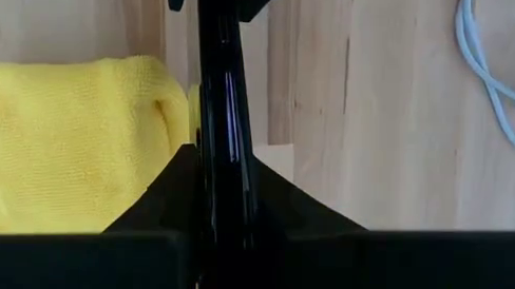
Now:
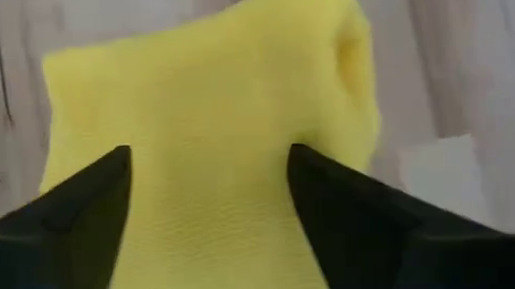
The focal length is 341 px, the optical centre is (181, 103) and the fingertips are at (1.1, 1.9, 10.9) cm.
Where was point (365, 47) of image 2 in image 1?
[171, 103]
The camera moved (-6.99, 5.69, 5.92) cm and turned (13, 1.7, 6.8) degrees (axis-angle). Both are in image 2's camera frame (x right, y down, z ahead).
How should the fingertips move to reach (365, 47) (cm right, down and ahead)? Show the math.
Match in image 1: (171, 103)
Lens distortion: small
Corrected for the turn = (171, 103) rotated by (-13, -1.7, -6.8) degrees = (165, 183)
Shift in x = 165 - 365 = -200 px
Pixels from centre = 165 - 181 = -16 px
Depth = (focal length * move right - pixels from centre * move ahead) / shift = (341 * (-6.99) - (-16) * 5.92) / (-200) = (-2383.59 - (-94.72)) / (-200) = -2288.87 / (-200) = 11.4 cm
Right of the camera = (x - centre x) * depth / focal length = (365 - 181) * 11.4 / 341 = 6.2 cm
Down from the camera = (y - centre y) * depth / focal length = (47 - 103) * 11.4 / 341 = -1.9 cm
From the fingertips = (right, down, depth) - fingertips = (6.2, -1.9, 11.4) - (1.1, 1.9, 10.9) = (5.1, -3.8, 0.5) cm
Between the fingers? no
